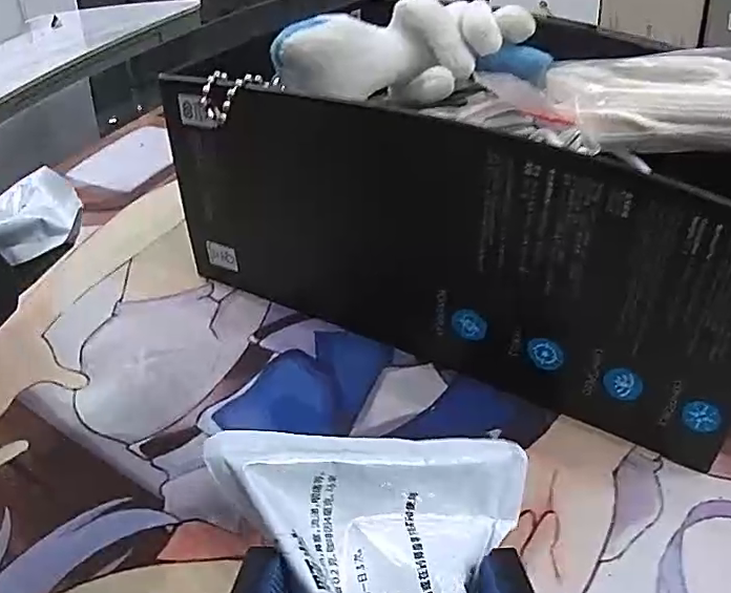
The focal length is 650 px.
what is distance of the spot at pixel column 83, row 494 to the camera

5.9 in.

Estimate, in the real 3D scene, the distance from the spot at pixel column 502, row 178 to the spot at pixel column 354, row 293.

2.4 in.

What depth does the camera see the open black box at column 488, row 271 at? It may not be in the frame, in which case answer 'n/a'.

6.2 in.

